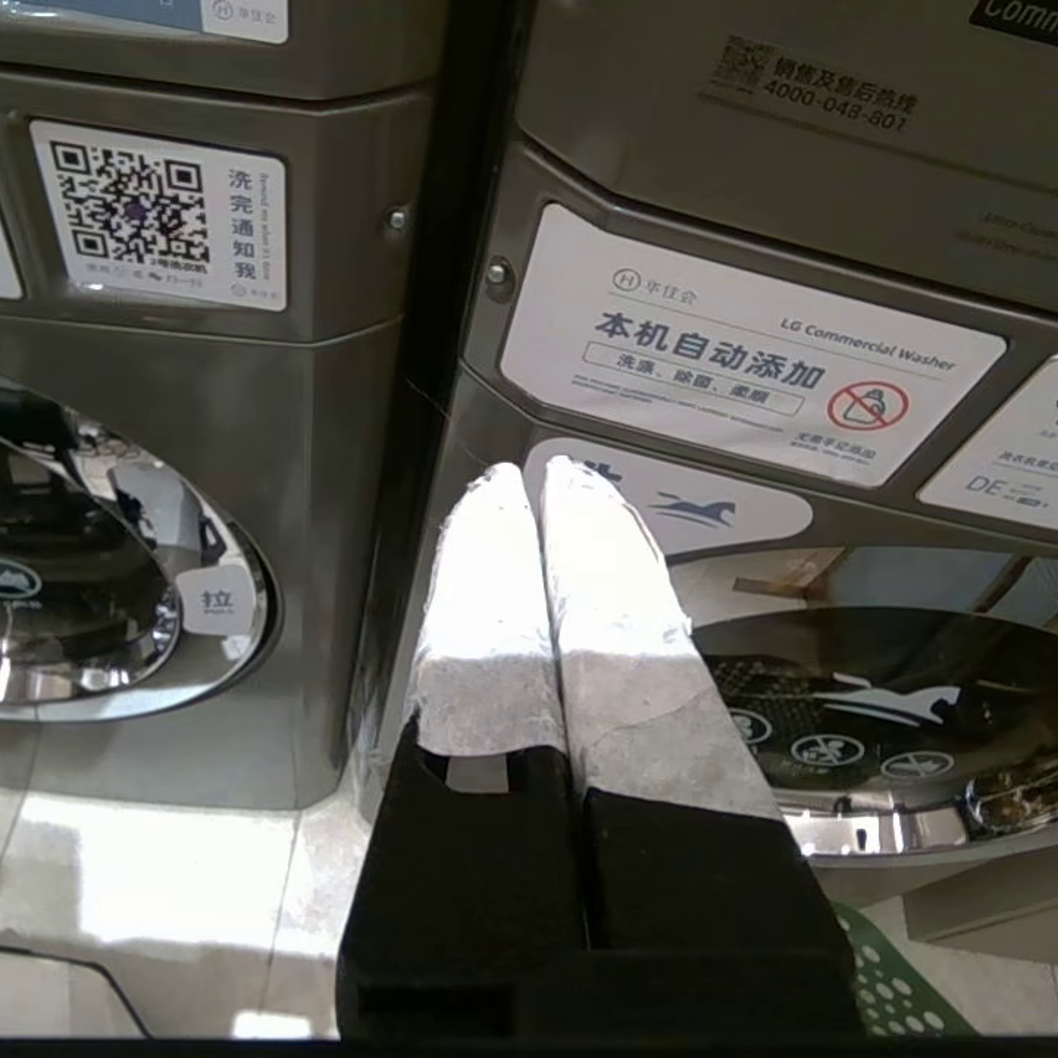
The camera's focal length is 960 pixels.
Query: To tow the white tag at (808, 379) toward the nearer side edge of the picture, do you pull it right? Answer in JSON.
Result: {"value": "yes"}
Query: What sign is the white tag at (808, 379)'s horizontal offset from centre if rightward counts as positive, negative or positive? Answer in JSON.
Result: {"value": "positive"}
